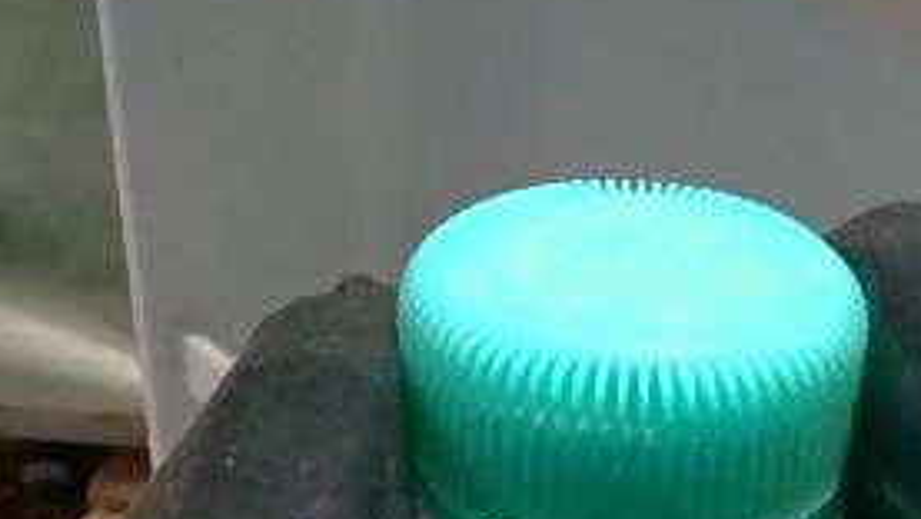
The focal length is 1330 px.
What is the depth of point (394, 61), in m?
0.428
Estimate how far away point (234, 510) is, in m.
0.066
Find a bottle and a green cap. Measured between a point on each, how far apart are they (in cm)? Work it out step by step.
Bottle: at (630, 450), depth ≈ 7.4 cm
Green cap: at (630, 350), depth ≈ 7.5 cm
Difference across the image ≈ 0.5 cm
Depth difference = 7.5 - 7.4 = 0.1 cm
Distance = √(difference across the image² + depth difference²) = √(0.5² + 0.1²) = 0.5 cm
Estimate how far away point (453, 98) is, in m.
0.416
